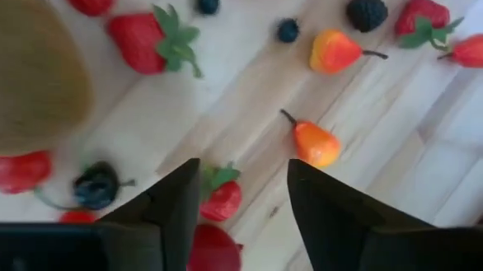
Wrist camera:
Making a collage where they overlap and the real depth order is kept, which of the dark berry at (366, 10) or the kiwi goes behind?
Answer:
the dark berry
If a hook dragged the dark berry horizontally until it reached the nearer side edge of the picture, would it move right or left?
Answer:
right
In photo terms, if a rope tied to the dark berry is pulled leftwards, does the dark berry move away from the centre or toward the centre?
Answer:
toward the centre
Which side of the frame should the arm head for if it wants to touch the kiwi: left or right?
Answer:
left
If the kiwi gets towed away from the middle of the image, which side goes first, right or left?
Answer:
left
